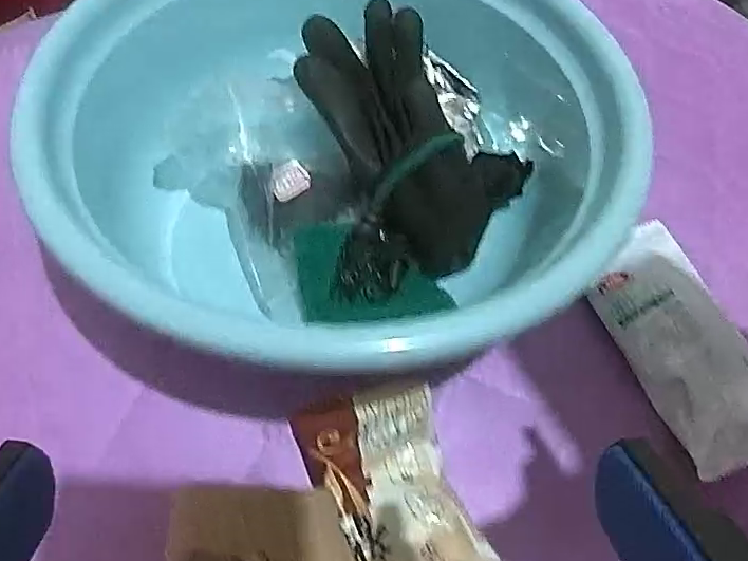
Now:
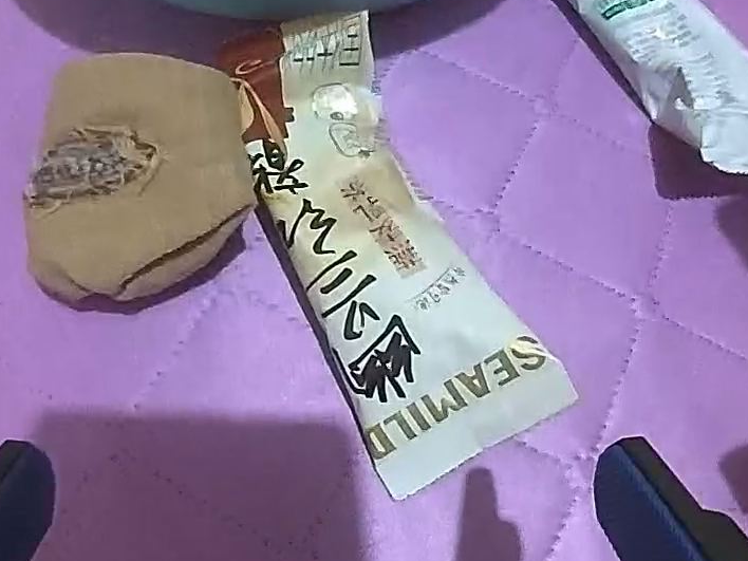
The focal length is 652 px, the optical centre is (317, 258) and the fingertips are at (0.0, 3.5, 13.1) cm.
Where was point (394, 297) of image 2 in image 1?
out of view
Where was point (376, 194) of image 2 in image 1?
[448, 555]
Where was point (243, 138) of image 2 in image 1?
[340, 522]
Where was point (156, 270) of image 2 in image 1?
out of view
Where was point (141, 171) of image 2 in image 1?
out of view
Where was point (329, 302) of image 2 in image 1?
out of view
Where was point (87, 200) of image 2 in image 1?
out of view
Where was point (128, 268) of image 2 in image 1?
out of view
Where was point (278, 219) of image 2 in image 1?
out of view
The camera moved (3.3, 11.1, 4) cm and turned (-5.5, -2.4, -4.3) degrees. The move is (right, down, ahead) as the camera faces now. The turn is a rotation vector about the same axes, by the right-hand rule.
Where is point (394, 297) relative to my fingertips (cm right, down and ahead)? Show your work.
Same point in image 1: out of view, so can't triangulate
Depth ≈ 17.0 cm
Right of the camera = (x - centre x) × depth / focal length = (394 - 317) × 17.0 / 652 = 2.0 cm
Down from the camera = (y - centre y) × depth / focal length = (297 - 258) × 17.0 / 652 = 1.0 cm
Offset = (right, down, depth) - fingertips = (2.0, 1.0, 17.0) - (0.0, 3.5, 13.1) = (2.0, -2.5, 3.9) cm
Between the fingers? no
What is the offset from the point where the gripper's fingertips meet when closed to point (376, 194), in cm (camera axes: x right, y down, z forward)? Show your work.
Same point in image 1: (448, 555)
Lens distortion: too large to triangulate
Depth ≈ 19.0 cm
Right of the camera = (x - centre x) × depth / focal length = (376 - 317) × 19.0 / 652 = 1.7 cm
Down from the camera = (y - centre y) × depth / focal length = (194 - 258) × 19.0 / 652 = -1.9 cm
Offset = (right, down, depth) - fingertips = (1.7, -1.9, 19.0) - (0.0, 3.5, 13.1) = (1.7, -5.4, 5.9) cm
Between the fingers? no
